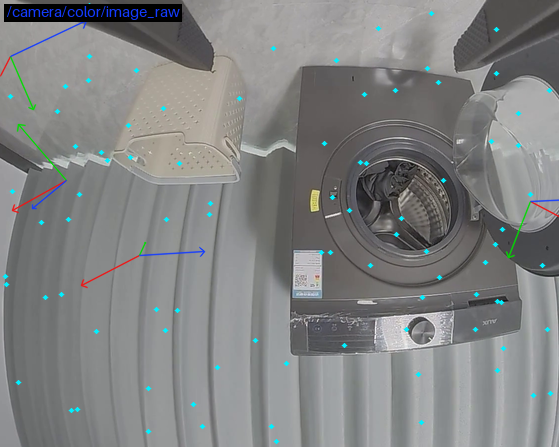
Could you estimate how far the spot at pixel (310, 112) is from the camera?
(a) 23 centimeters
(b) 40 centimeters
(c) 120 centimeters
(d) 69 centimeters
d

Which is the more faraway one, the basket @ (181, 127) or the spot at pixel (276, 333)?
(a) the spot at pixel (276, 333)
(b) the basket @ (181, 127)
a

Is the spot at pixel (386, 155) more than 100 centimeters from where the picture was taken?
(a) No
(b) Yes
a

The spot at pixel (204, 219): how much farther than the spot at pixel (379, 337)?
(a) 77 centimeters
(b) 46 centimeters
a

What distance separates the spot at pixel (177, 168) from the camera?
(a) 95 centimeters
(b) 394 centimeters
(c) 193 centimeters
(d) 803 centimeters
a

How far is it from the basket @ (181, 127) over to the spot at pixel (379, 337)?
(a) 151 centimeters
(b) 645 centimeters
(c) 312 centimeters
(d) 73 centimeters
d

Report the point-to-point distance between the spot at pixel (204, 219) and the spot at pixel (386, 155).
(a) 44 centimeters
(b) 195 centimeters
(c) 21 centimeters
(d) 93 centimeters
d

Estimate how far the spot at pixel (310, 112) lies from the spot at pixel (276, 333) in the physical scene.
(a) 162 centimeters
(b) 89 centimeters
b

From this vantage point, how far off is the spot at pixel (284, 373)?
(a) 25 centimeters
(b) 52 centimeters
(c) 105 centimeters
c

